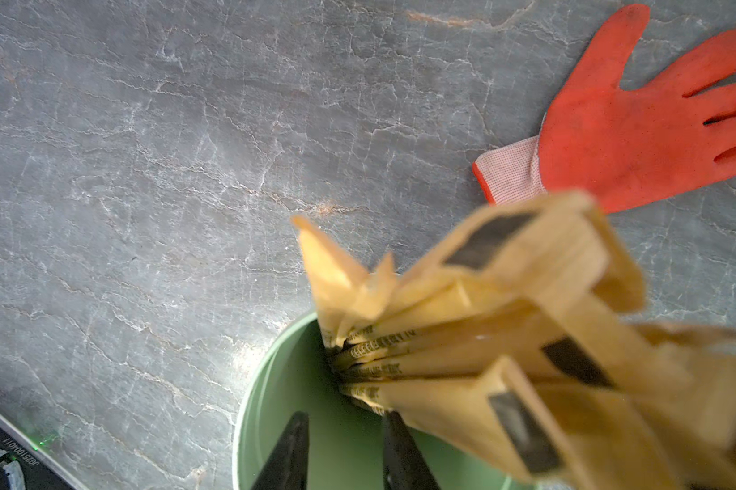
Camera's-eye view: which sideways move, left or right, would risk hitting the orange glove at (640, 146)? right
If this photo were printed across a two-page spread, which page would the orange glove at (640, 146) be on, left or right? right
